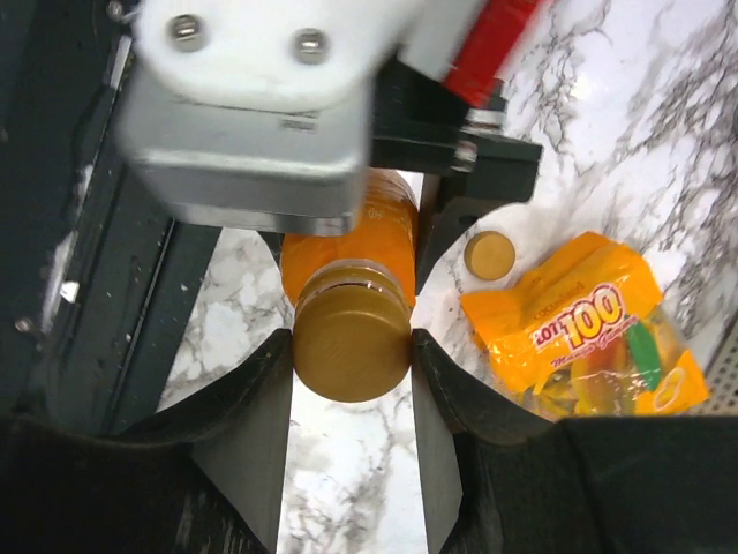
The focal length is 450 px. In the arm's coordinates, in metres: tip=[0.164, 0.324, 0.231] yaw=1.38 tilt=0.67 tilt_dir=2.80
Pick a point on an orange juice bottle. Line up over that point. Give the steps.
Orange juice bottle: pixel (349, 283)
Going straight down, the gripper lands at: (353, 339)
Gap right in the picture ≈ -0.002 m
Gap up in the picture ≈ 0.019 m
Picture right, in the arm's axes = (cos(yaw), sin(yaw)) = (cos(1.38), sin(1.38)) = (0.190, 0.982)
Picture up, in the arm's axes = (-sin(yaw), cos(yaw)) = (-0.982, 0.190)
Move = gap right · picture right + gap up · picture up = -0.002 · (0.190, 0.982) + 0.019 · (-0.982, 0.190) = (-0.019, 0.002) m
New position = tip + move = (0.164, 0.324) + (-0.019, 0.002) = (0.145, 0.326) m
Length of the move = √((-0.019)² + 0.002²) = 0.019 m
Lined up before the move (within 0.02 m)? 0.019 < 0.02, so yes
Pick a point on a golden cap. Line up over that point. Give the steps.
Golden cap: pixel (490, 251)
Going straight down, the gripper lands at: (353, 339)
Gap right in the picture ≈ 0.128 m
Gap up in the picture ≈ -0.003 m
Picture right, in the arm's axes = (cos(yaw), sin(yaw)) = (cos(1.38), sin(1.38)) = (0.190, 0.982)
Picture up, in the arm's axes = (-sin(yaw), cos(yaw)) = (-0.982, 0.190)
Move = gap right · picture right + gap up · picture up = 0.128 · (0.190, 0.982) + (-0.003) · (-0.982, 0.190) = (0.027, 0.125) m
New position = tip + move = (0.164, 0.324) + (0.027, 0.125) = (0.191, 0.449) m
Length of the move = √(0.027² + 0.125²) = 0.128 m
Lined up before the move (within 0.02 m)? 0.128 ≥ 0.02, so no
